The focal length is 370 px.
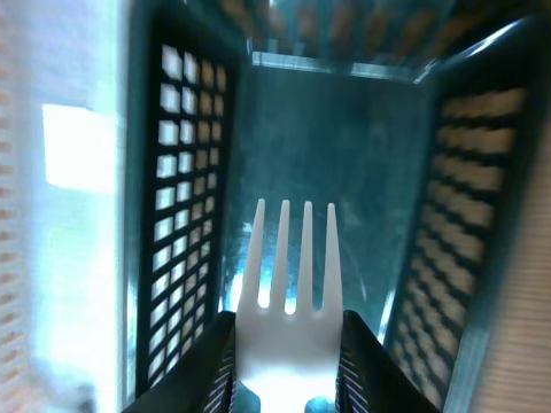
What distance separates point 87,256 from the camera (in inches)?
9.20

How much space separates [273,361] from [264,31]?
154 mm

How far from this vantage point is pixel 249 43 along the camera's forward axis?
0.186 m

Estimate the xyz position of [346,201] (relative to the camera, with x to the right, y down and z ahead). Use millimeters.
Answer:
(38, -3, 198)

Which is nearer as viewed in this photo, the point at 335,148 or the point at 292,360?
the point at 292,360

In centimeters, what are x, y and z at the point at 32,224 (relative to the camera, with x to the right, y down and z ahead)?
(-15.1, 1.1, 23.5)

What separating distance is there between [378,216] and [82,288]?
189 millimetres

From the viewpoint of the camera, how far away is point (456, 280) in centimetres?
14.2

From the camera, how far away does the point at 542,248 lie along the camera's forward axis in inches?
7.48

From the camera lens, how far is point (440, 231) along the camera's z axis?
163 mm

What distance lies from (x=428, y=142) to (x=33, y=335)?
276 millimetres

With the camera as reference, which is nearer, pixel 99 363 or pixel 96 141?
pixel 96 141

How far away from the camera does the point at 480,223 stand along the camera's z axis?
13.2 cm

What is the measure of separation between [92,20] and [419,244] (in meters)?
0.208

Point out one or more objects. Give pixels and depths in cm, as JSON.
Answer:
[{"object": "black container", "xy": [460, 172], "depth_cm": 15.1}]

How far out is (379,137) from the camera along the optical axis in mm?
188

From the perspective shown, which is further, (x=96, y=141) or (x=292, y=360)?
(x=96, y=141)

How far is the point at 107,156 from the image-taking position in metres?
0.216
